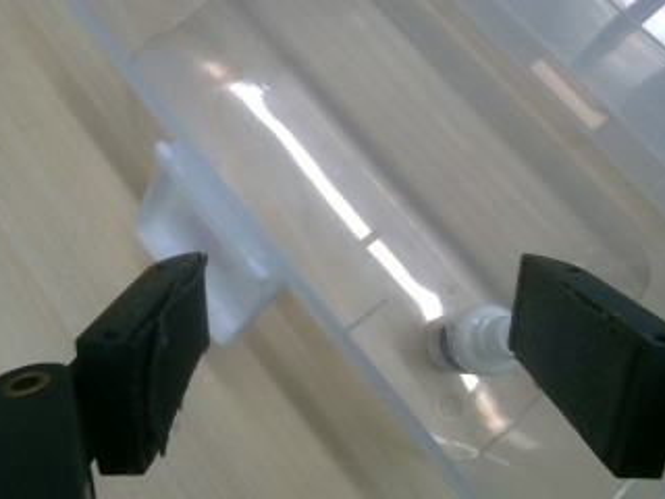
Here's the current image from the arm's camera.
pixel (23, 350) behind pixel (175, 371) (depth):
15 centimetres
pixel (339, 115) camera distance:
27 centimetres
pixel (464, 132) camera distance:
28 centimetres
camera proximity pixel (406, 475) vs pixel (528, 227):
pixel (406, 475)
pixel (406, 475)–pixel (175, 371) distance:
19 centimetres
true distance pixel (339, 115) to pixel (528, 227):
13 centimetres
